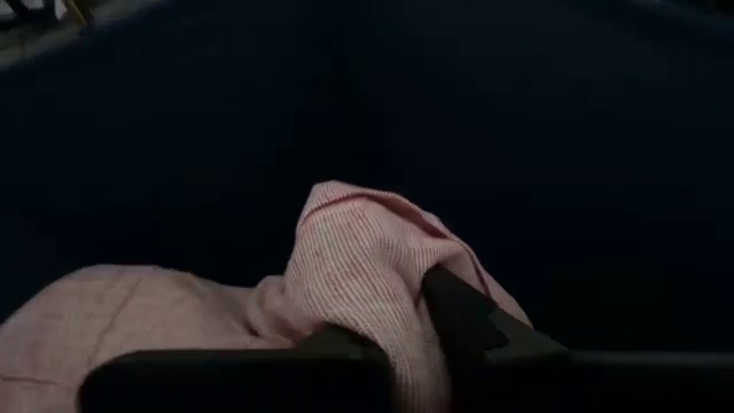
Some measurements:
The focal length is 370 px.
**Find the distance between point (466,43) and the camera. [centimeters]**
18.8 cm.

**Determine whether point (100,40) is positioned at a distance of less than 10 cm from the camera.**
No.

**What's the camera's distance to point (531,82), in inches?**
6.8 in.

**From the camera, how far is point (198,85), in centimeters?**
20.7 cm.

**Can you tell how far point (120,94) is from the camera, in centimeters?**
18.6 cm.

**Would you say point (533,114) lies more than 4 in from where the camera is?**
Yes.

